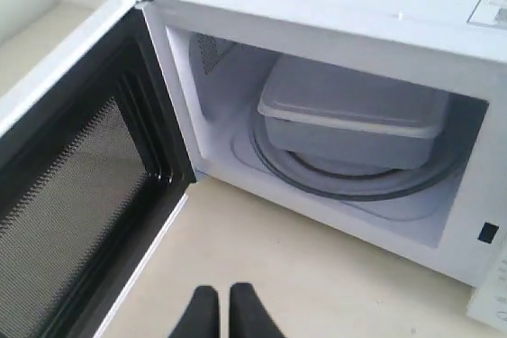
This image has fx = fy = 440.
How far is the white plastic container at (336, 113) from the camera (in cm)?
42.8
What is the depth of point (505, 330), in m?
0.384
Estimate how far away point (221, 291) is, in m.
0.108
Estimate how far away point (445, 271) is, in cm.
42.8
